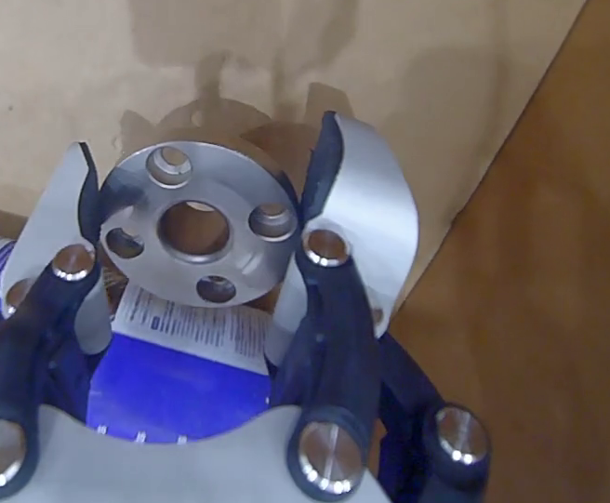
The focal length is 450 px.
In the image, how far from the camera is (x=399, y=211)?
0.096 metres

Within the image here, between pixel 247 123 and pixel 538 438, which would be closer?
pixel 538 438

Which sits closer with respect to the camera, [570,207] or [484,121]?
[570,207]

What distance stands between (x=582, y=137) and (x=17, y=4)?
0.173m

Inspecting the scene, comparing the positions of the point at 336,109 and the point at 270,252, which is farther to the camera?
the point at 336,109

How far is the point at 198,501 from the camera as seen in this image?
0.059 meters

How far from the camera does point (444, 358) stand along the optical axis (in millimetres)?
168

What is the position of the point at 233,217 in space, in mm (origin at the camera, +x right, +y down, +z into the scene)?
(-19, -9, 121)

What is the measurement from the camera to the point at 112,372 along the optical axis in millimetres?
139

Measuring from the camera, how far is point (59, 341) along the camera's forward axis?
78mm

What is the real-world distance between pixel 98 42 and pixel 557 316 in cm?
15.2

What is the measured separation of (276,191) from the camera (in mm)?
116

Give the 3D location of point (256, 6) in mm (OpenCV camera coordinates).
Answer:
(-13, -74, 125)

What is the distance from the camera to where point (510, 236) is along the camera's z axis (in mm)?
149

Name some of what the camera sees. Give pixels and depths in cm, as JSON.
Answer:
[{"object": "round grey metal flange", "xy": [224, 197], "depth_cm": 11.7}]

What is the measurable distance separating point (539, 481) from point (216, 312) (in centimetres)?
9.8

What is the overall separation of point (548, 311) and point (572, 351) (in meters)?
0.012

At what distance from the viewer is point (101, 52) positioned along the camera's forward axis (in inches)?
5.07
